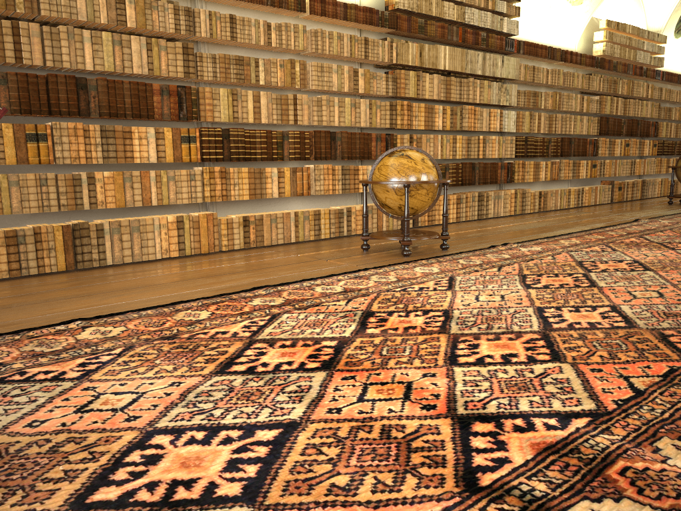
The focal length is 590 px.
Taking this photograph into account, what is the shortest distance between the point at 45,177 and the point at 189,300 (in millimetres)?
3058

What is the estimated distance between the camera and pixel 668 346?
3.87 metres

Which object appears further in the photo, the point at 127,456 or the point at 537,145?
the point at 537,145

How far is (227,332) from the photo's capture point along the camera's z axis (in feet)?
14.2

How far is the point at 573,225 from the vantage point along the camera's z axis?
10940mm

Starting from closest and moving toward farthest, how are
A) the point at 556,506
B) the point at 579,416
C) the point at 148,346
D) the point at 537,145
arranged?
the point at 556,506, the point at 579,416, the point at 148,346, the point at 537,145

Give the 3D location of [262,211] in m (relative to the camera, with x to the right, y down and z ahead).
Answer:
(-1.29, -0.93, 9.77)

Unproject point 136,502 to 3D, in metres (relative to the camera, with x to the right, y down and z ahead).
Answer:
(-0.75, 0.87, 2.17)

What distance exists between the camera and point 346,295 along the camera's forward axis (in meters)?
5.47

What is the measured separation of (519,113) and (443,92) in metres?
2.69

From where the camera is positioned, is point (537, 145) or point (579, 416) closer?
point (579, 416)

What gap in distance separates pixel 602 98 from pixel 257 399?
51.2 ft

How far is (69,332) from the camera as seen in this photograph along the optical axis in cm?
440

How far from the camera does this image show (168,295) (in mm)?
5717

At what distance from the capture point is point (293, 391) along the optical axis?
3191 mm

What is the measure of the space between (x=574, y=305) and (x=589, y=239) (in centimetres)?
436

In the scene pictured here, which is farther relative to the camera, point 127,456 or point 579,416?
point 579,416

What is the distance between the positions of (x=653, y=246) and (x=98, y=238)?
7316 mm

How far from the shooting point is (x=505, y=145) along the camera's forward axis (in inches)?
515

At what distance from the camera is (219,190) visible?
8.59m

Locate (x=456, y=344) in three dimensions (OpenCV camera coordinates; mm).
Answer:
(782, 519, 3973)

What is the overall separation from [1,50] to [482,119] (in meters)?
8.99

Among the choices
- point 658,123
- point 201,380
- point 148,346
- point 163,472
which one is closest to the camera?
point 163,472
